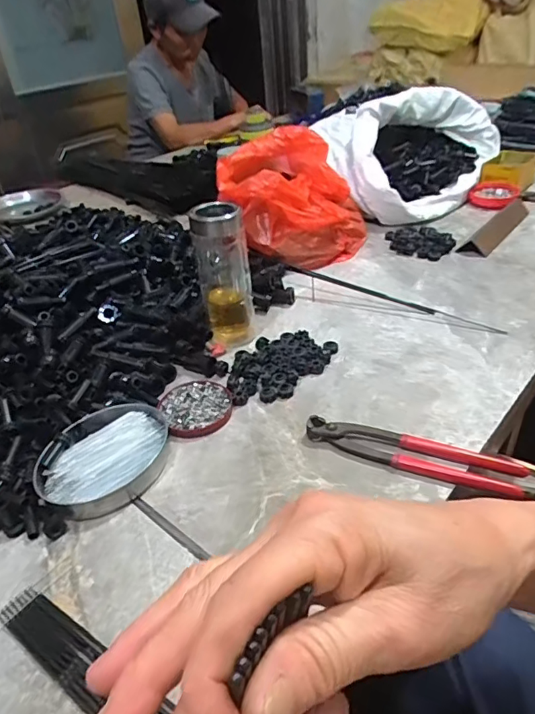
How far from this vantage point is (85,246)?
880 mm

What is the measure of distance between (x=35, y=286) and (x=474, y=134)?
2.862ft

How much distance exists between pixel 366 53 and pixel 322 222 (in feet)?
6.71

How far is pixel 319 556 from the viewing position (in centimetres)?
16.2

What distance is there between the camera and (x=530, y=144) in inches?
45.58

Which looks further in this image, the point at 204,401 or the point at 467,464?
the point at 204,401

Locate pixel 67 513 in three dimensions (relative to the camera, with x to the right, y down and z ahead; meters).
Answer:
(-0.180, 0.141, 0.455)

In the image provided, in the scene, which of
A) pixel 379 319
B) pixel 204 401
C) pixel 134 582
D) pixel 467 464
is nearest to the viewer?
pixel 134 582

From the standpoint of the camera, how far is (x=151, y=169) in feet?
4.08

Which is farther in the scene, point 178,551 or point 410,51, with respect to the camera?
point 410,51

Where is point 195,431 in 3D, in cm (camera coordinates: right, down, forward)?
(-7.6, 7.8, 53.4)

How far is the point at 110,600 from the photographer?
0.39 m

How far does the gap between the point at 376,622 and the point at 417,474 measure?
322mm

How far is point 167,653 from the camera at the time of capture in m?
0.17

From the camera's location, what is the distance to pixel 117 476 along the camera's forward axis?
48.5cm

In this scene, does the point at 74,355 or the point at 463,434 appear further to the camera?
the point at 74,355

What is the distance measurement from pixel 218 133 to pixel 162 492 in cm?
124.3

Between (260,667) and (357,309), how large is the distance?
23.71 inches

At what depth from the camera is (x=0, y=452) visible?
49.7 cm

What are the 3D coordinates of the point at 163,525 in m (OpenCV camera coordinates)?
(-0.092, 0.149, 0.447)

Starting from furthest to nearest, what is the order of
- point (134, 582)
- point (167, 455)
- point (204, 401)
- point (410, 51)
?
point (410, 51), point (204, 401), point (167, 455), point (134, 582)

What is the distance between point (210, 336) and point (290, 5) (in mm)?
2464

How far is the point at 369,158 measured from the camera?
0.88 meters
